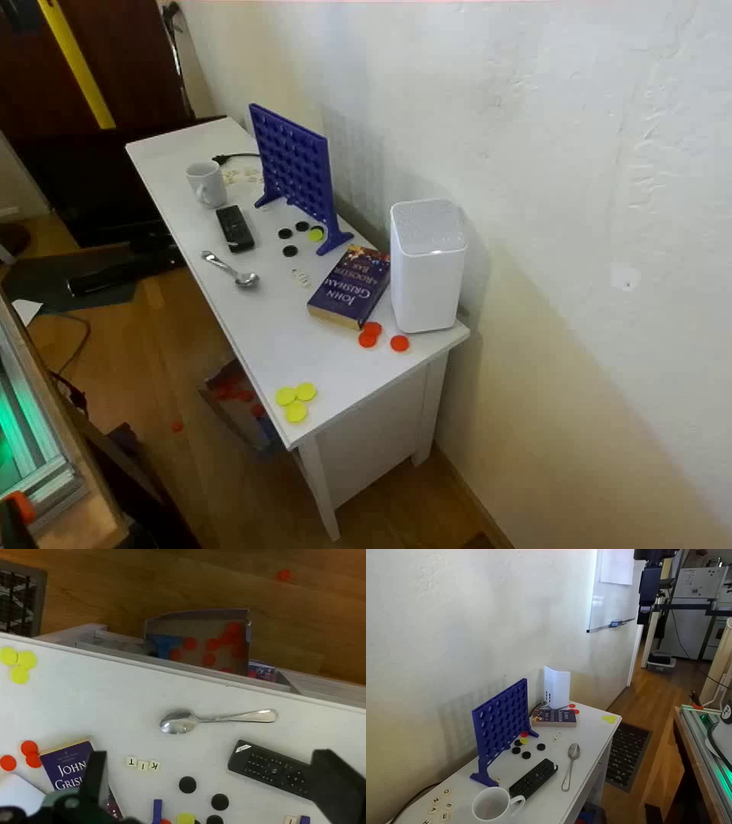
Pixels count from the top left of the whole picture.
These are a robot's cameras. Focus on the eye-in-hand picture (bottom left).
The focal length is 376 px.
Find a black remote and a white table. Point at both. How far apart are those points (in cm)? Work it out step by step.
Black remote: at (271, 769), depth ~ 62.4 cm
White table: at (96, 696), depth ~ 66.0 cm
Difference in the image plane ~ 31.9 cm
Depth difference = 66.0 - 62.4 = 3.6 cm
Total distance = sqrt(difference in the image plane**2 + depth difference**2) = sqrt(31.9**2 + 3.6**2) = 32.1 cm
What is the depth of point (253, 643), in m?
1.18
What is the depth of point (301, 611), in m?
1.12
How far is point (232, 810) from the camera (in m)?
0.69
